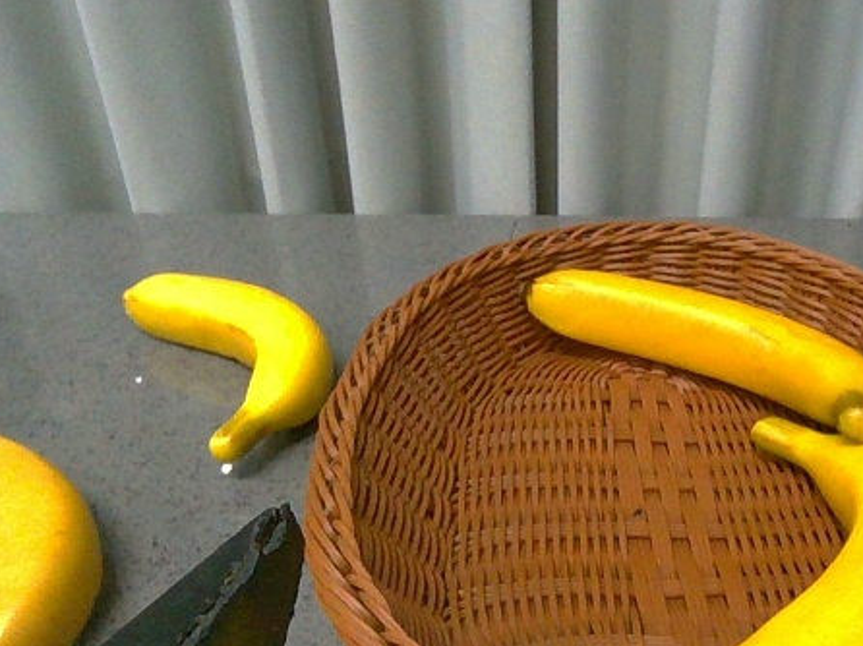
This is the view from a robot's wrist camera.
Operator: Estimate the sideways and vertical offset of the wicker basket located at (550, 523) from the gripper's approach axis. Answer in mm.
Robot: right 1 mm, down 150 mm
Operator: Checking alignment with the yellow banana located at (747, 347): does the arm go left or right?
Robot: right
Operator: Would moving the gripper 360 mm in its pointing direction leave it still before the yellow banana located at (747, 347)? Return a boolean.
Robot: false
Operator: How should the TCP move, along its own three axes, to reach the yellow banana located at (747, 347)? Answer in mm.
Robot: right 97 mm, down 115 mm, forward 244 mm
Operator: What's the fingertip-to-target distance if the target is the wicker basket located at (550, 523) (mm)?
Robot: ~219 mm
